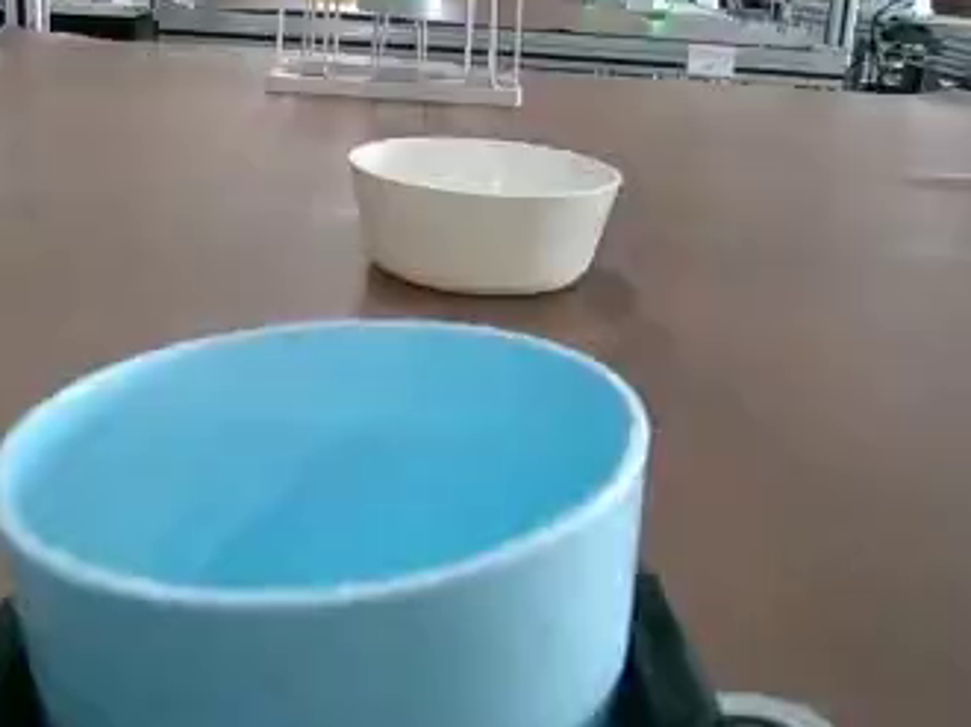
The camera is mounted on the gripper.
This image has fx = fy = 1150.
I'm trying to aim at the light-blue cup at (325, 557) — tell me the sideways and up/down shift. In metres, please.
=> 0.004 to the left, then 0.005 up
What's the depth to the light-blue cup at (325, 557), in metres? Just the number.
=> 0.161
